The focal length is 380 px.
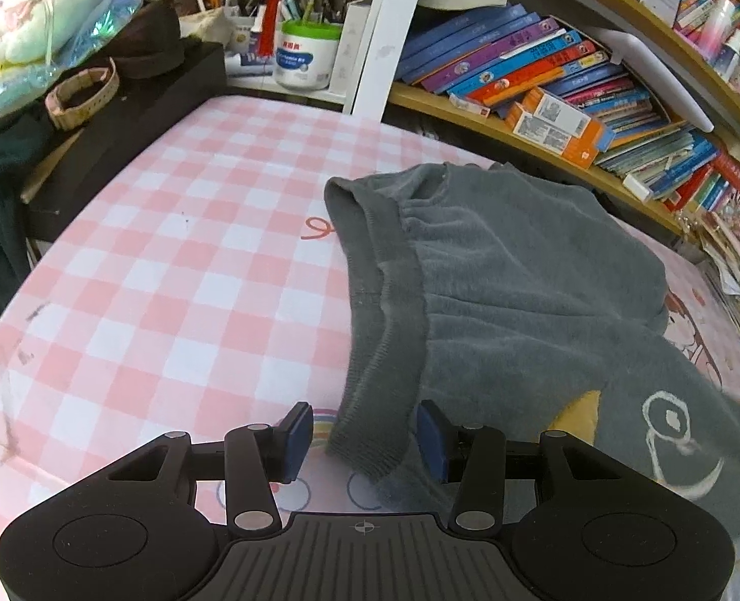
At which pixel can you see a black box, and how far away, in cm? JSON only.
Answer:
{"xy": [128, 122], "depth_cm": 27.6}

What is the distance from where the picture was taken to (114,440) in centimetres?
14.3

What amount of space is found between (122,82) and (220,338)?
0.34m

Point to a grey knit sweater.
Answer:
(517,283)

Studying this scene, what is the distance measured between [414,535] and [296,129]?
421mm

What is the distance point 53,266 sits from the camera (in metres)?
0.19

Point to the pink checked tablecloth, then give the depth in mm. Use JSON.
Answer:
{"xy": [173, 273], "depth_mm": 219}

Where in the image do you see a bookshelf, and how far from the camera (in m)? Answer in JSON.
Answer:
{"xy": [466, 114], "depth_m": 0.472}

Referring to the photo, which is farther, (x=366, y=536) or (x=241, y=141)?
(x=241, y=141)

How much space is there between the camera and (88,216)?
0.23m

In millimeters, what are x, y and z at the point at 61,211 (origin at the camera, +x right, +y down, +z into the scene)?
(-245, -75, 221)

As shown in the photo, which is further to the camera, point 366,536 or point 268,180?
point 268,180

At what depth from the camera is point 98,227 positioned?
22.7cm

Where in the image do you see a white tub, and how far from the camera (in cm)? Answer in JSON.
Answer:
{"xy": [307, 53], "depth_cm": 43.9}

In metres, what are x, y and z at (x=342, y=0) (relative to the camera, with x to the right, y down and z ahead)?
(-0.044, -0.509, 0.488)

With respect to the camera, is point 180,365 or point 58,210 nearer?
point 180,365

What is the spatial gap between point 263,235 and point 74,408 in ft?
0.56

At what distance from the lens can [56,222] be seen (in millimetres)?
223

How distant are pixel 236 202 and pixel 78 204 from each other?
14.1 centimetres

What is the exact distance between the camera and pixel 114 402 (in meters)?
0.15

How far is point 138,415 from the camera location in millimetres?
156

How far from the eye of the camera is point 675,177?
528 mm
